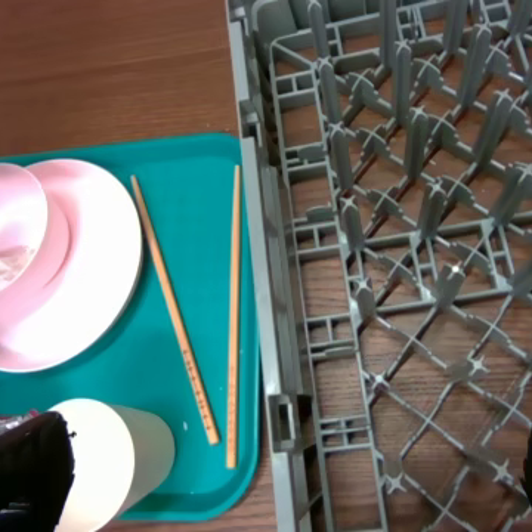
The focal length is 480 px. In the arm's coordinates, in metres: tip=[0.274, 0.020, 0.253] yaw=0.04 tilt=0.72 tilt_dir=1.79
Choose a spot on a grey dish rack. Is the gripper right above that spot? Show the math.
Grey dish rack: pixel (494, 222)
Where the gripper would land: (355, 413)
Gap right in the picture ≈ 0.103 m
Gap up in the picture ≈ 0.133 m
Picture right, in the arm's axes = (cos(yaw), sin(yaw)) = (cos(0.04), sin(0.04)) = (0.999, 0.040)
Picture up, in the arm's axes = (-sin(yaw), cos(yaw)) = (-0.040, 0.999)
Move = gap right * picture right + gap up * picture up = 0.103 * (0.999, 0.040) + 0.133 * (-0.040, 0.999) = (0.098, 0.137) m
Target = tip + move = (0.274, 0.020) + (0.098, 0.137) = (0.372, 0.157) m
Distance to move = sqrt(0.098^2 + 0.137^2) = 0.168 m
Lined up (within 0.02 m)? 0.168 >= 0.02, so no
